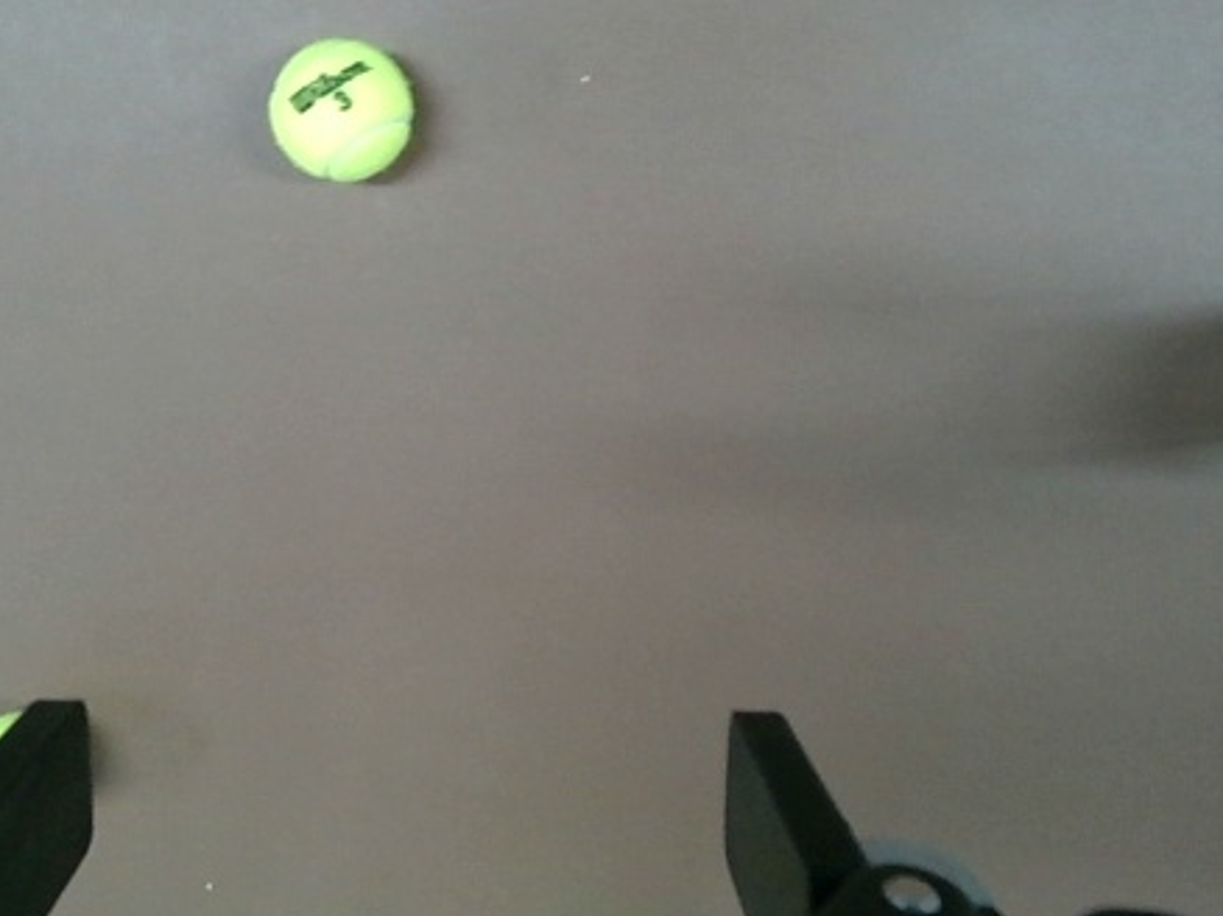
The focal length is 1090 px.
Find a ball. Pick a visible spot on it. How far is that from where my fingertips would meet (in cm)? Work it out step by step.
Where the fingertips would meet: at (409, 770), depth ~ 16.4 cm
Ball: at (342, 99), depth ~ 50.5 cm
Forward = object depth - fingertip depth = 50.5 - 16.4 = 34.1 cm
Right of the fingertips ~ -5.3 cm
Down from the fingertips ~ -18.4 cm
Straight-line distance = sqrt(forward**2 + right**2 + down**2) = sqrt(34.1**2 + (-5.3)**2 + (-18.4)**2) = 39.1 cm
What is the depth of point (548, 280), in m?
0.577
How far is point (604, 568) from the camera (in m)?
0.607
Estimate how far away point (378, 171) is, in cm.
53.7
